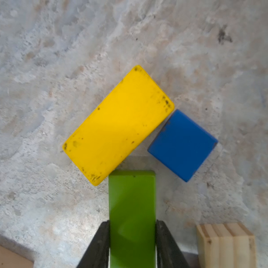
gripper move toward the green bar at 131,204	right: 0.1 centimetres / up: 1.5 centimetres / forward: 0.6 centimetres
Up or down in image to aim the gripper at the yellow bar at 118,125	up
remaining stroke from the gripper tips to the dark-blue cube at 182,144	1.6 centimetres
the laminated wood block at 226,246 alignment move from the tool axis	right: 5.7 centimetres / down: 0.3 centimetres
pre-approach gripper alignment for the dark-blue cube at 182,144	right: 3.0 centimetres / up: 4.8 centimetres
